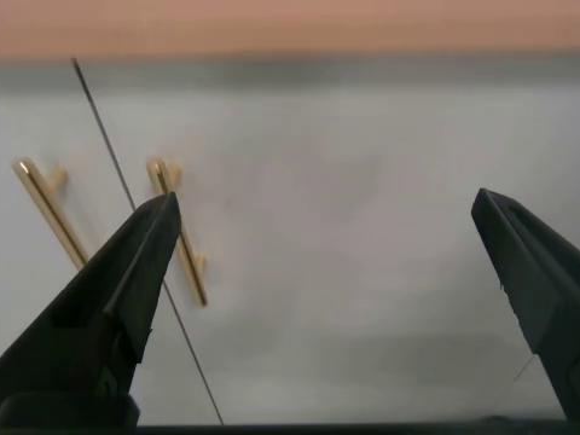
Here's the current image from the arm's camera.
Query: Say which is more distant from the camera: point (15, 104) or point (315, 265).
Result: Point (315, 265) is the more distant one.
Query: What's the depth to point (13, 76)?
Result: Around 0.208 m.
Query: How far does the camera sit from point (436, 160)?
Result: I'd estimate 0.250 m.
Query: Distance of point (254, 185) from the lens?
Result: About 0.264 m from the camera.
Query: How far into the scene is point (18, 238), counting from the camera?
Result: Point (18, 238) sits about 0.296 m away.
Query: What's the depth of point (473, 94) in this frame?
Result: Estimated at 0.218 m.
